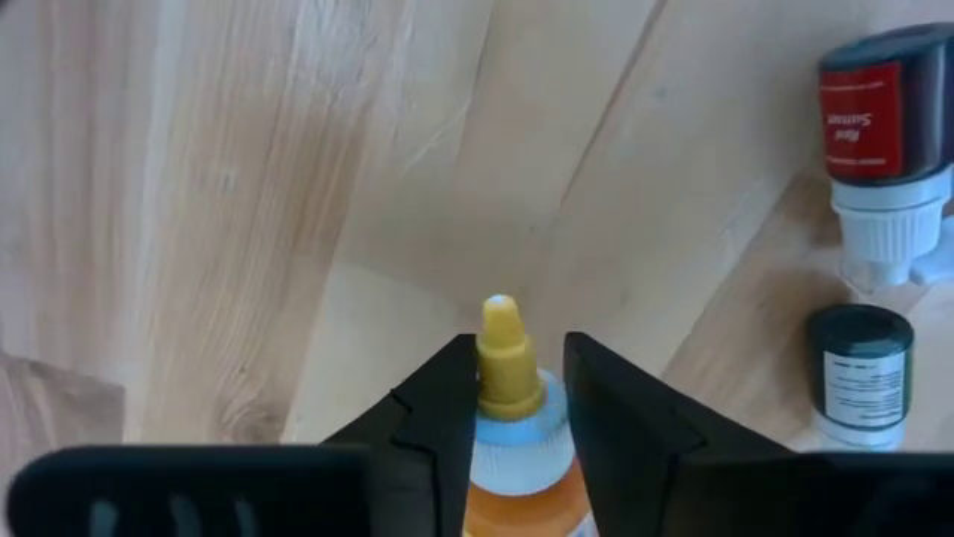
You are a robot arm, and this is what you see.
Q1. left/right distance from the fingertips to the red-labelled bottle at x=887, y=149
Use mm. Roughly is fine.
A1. 62 to the right

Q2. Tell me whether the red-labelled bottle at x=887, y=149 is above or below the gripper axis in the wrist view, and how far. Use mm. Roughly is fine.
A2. 47 up

